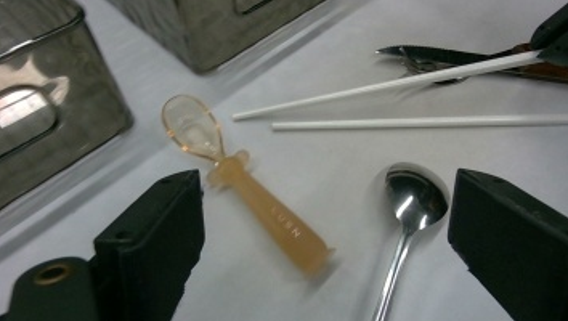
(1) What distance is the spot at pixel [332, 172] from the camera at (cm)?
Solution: 20.4 cm
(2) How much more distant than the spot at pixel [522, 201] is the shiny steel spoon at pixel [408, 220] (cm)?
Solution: 10.1 cm
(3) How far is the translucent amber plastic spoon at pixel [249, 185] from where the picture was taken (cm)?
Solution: 18.9 cm
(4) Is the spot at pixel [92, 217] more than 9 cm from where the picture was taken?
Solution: yes
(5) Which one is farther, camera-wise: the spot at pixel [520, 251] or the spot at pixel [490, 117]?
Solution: the spot at pixel [490, 117]
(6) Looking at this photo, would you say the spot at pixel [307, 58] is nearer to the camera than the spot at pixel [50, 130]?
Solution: no
